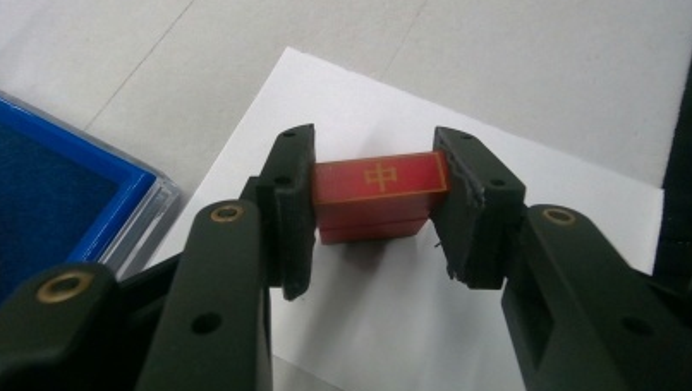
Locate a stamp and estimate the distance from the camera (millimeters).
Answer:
[380,196], 95 millimeters

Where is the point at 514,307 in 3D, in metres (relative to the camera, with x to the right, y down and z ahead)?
(0.036, 0.024, 0.080)

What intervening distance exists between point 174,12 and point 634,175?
0.193 m

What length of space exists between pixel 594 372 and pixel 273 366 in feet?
0.287

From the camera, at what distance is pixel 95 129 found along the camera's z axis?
0.141 m

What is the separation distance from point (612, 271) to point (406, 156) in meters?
0.053

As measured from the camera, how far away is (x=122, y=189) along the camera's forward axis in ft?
0.382

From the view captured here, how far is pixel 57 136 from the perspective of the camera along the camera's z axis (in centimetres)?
12.2

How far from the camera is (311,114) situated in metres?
0.141

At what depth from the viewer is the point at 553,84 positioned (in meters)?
0.143

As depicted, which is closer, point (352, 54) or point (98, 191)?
point (98, 191)

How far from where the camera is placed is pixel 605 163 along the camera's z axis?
0.132m

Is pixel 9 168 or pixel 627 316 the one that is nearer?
pixel 627 316

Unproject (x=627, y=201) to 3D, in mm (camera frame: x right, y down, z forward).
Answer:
(97, 2, 127)

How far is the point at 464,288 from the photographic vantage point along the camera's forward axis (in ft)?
0.390

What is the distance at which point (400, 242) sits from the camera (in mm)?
124

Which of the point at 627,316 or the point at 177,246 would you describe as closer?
the point at 627,316

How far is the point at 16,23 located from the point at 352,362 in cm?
19.6
